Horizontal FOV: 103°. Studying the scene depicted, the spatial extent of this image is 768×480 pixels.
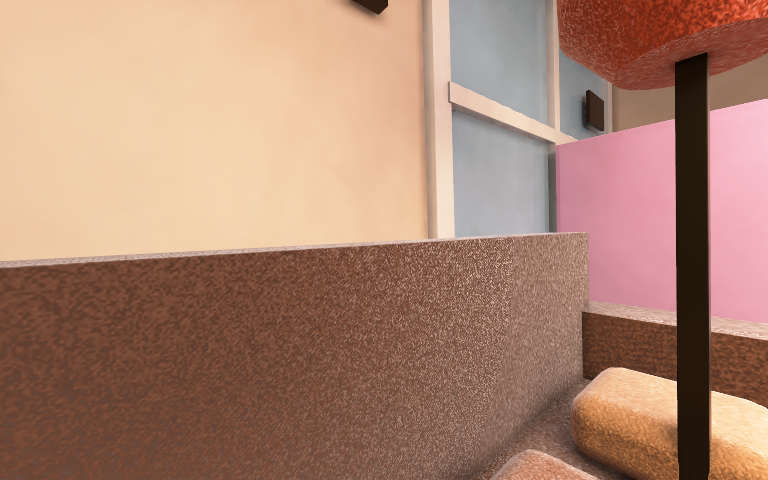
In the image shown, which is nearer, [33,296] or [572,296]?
[33,296]

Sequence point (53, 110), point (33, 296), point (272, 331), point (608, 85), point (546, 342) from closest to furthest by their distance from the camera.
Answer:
point (33, 296), point (272, 331), point (53, 110), point (546, 342), point (608, 85)

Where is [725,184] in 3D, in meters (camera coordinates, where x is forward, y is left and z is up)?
(1.113, -1.231, 0.200)

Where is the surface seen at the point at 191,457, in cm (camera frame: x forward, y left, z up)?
(32.5, 20.3, -22.9)

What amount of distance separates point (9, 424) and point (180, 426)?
0.12 metres

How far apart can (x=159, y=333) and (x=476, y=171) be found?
45.12 inches

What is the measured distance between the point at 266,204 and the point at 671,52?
803 mm

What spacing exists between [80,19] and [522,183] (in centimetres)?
150.2

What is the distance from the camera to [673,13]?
17.87 inches

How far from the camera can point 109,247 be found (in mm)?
539

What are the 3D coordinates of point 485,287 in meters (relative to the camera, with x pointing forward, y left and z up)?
(0.680, -0.224, -0.105)

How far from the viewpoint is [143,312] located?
30.0 centimetres

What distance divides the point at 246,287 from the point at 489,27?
1444 mm

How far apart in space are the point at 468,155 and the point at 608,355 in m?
0.83

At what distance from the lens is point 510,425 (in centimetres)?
74.8

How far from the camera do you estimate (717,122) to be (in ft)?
3.68

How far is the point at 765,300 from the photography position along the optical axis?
1.05 metres

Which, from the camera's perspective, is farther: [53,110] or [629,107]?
[629,107]

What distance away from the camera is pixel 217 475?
1.119 feet

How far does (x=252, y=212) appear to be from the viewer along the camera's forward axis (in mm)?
692

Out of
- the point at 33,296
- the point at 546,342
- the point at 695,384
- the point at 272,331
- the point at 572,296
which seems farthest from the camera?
the point at 572,296

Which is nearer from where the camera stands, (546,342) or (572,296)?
(546,342)

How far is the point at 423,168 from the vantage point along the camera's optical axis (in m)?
1.05
